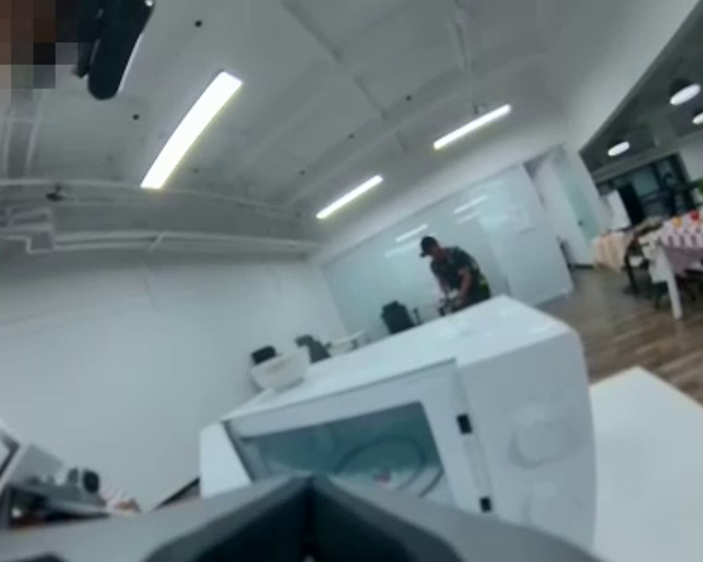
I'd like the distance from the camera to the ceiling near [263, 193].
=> Roughly 16.7 ft.
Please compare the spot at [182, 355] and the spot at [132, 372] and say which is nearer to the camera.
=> The spot at [132, 372].
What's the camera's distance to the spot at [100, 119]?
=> Roughly 6.5 ft.
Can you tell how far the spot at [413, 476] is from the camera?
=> Roughly 1.3 ft.
